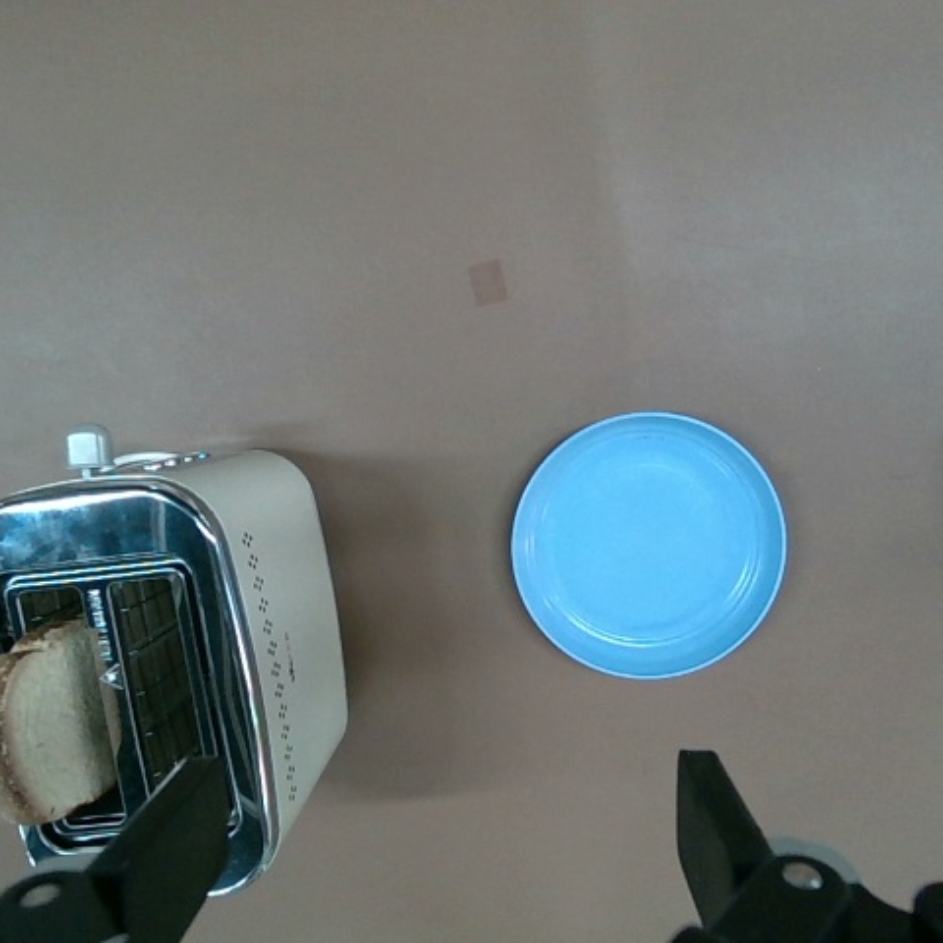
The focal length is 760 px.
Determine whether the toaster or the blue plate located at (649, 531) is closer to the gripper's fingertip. The toaster.
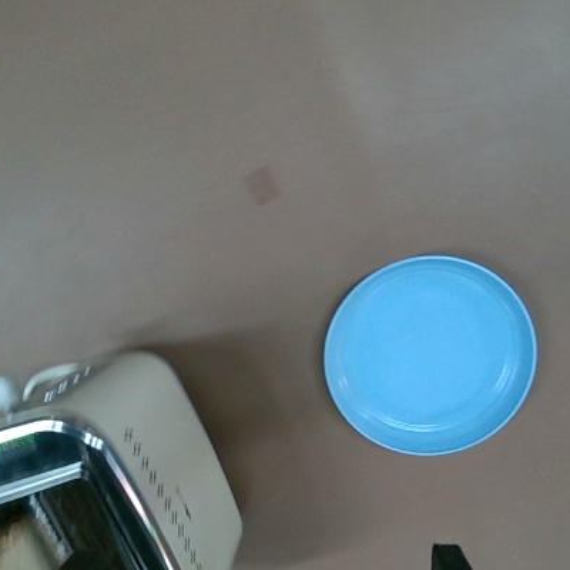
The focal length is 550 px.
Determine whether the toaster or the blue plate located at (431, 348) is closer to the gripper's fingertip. The toaster.
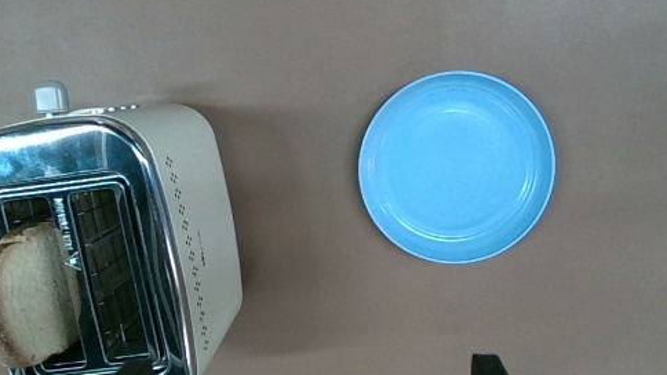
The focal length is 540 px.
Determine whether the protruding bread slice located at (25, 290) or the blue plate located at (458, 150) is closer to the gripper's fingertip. The protruding bread slice.
